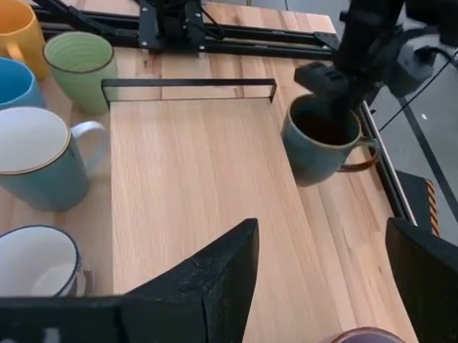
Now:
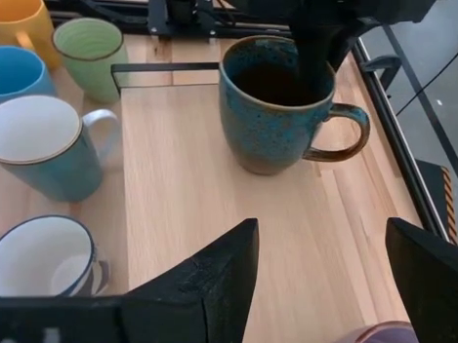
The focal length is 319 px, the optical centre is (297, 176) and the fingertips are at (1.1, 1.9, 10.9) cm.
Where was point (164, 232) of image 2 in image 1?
[149, 242]
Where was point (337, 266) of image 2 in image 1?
[316, 275]
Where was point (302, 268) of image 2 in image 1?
[283, 277]
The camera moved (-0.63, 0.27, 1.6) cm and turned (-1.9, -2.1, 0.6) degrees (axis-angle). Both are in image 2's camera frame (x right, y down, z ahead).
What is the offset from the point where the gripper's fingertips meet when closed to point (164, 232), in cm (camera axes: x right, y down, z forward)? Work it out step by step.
Same point in image 1: (149, 242)
Lens distortion: small
Without the rotation = (149, 242) rotated by (1.9, 2.1, -0.6) degrees = (164, 232)
Disparity in x = 164 - 164 = 0 px, too small to triangulate
Depth: about 29.5 cm
Right of the camera = (x - centre x) * depth / focal length = (164 - 297) * 29.5 / 319 = -12.3 cm
Down from the camera = (y - centre y) * depth / focal length = (232 - 176) * 29.5 / 319 = 5.2 cm
Offset = (right, down, depth) - fingertips = (-12.3, 5.2, 29.5) - (1.1, 1.9, 10.9) = (-13.4, 3.3, 18.6) cm
Between the fingers? no
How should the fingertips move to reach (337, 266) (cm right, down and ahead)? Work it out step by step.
Same point in image 1: (316, 275)
Lens distortion: small
Without the rotation = (316, 275) rotated by (1.9, 2.1, -0.6) degrees = (328, 264)
Disparity in x = 328 - 337 = -9 px, too small to triangulate
Depth: about 31.9 cm
Right of the camera = (x - centre x) * depth / focal length = (337 - 297) * 31.9 / 319 = 4.0 cm
Down from the camera = (y - centre y) * depth / focal length = (266 - 176) * 31.9 / 319 = 9.0 cm
Offset = (right, down, depth) - fingertips = (4.0, 9.0, 31.9) - (1.1, 1.9, 10.9) = (2.9, 7.1, 21.0) cm
Between the fingers? no
